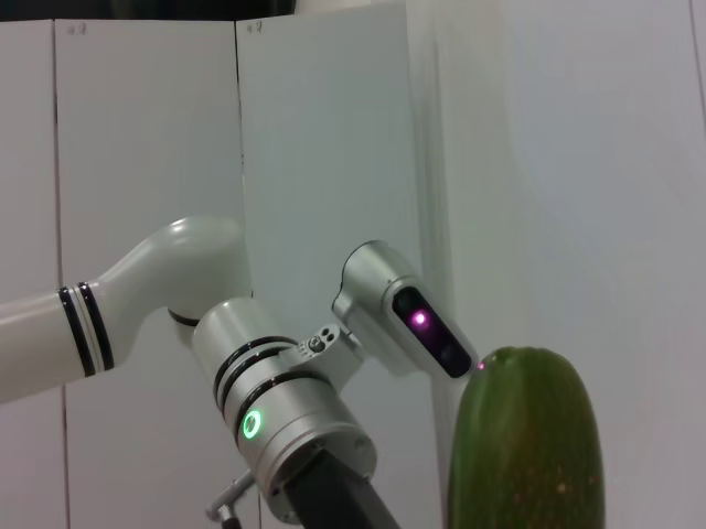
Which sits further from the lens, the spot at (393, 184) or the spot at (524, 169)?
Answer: the spot at (393, 184)
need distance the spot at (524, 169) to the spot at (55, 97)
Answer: 0.98m
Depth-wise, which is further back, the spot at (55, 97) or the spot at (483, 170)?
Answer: the spot at (55, 97)
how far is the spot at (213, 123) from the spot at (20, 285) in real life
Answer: 0.50m
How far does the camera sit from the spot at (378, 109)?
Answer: 1.29m
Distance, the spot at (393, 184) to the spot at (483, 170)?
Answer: 0.31m
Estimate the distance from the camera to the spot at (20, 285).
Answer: 1.34m
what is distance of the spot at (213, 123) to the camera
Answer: 1.36m
